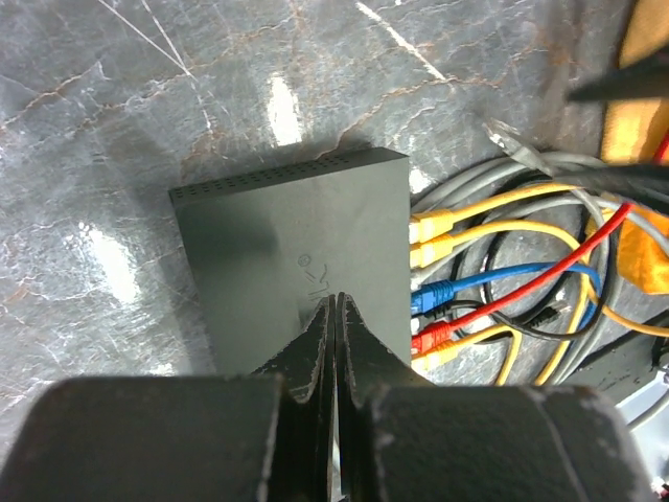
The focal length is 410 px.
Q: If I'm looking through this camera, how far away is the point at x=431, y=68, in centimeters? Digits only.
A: 19.8
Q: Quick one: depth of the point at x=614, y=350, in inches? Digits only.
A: 17.7
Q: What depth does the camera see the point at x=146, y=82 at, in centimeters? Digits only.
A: 14.7
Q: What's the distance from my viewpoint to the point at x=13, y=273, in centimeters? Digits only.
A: 15.3
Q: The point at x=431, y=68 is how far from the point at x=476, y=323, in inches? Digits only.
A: 7.2
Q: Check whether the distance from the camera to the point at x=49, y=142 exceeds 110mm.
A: Yes.
